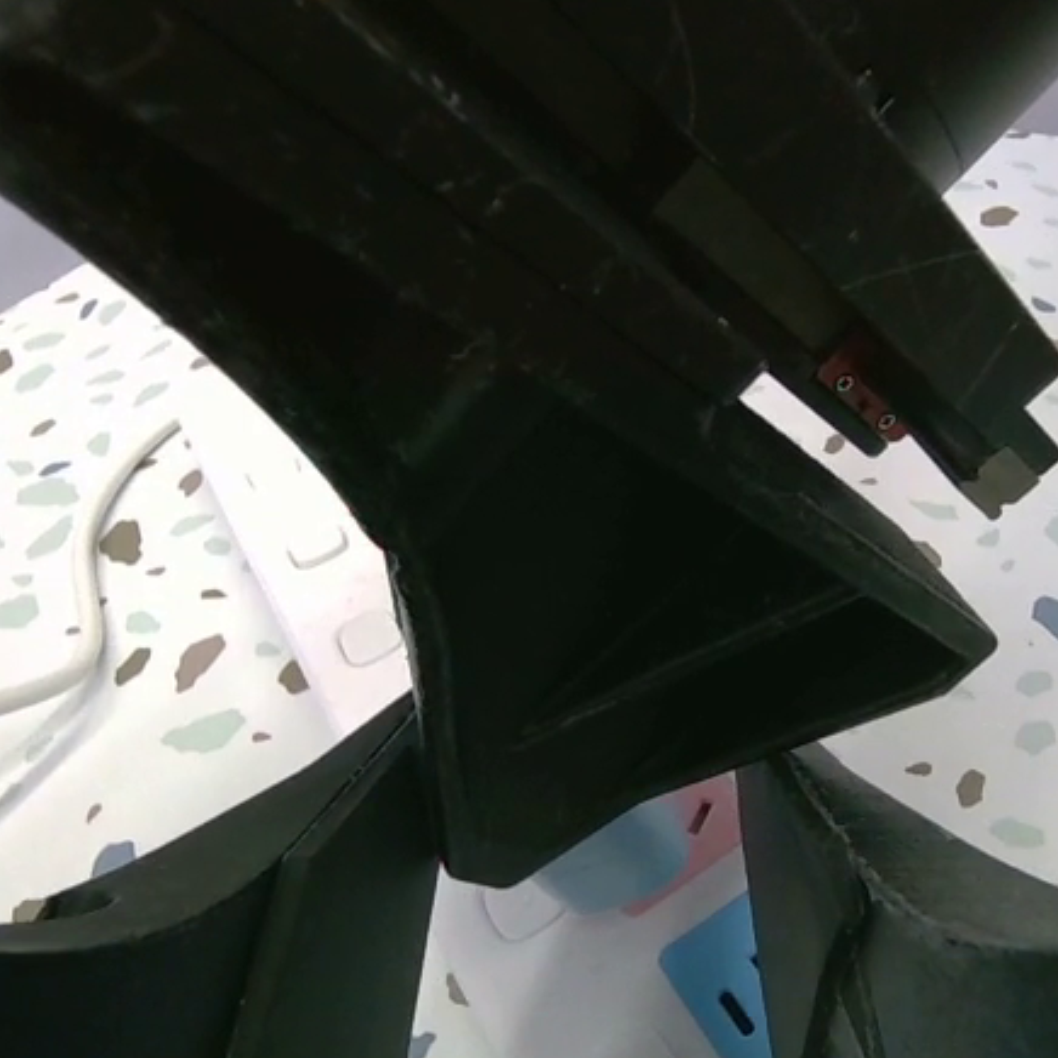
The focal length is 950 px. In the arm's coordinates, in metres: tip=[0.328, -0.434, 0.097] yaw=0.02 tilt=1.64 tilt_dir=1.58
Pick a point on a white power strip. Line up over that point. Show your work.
White power strip: at (600, 1047)
Going straight down, the gripper lands at: (660, 944)
Error right in the image ~ -0.012 m
Error up in the image ~ -0.021 m
Image right, in the arm's axes = (cos(yaw), sin(yaw)) = (cos(0.02), sin(0.02)) = (1.000, 0.020)
Image up, in the arm's axes = (-sin(yaw), cos(yaw)) = (-0.020, 1.000)
Move = error right * image right + error up * image up = -0.012 * (1.000, 0.020) + (-0.021) * (-0.020, 1.000) = (-0.012, -0.021) m
Goal = tip + move = (0.328, -0.434) + (-0.012, -0.021) = (0.316, -0.455) m
Distance to move = sqrt((-0.012)**2 + (-0.021)**2) = 0.024 m
Lined up before moving (within 0.02 m)? 0.024 >= 0.02, so no
